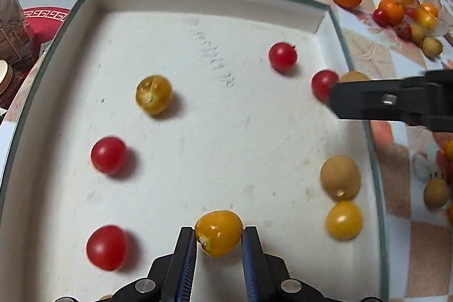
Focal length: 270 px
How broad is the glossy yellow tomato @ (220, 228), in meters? 0.021 m
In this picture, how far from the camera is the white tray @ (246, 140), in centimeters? 16.8 cm
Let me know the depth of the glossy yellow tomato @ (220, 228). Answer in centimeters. 11.5 cm
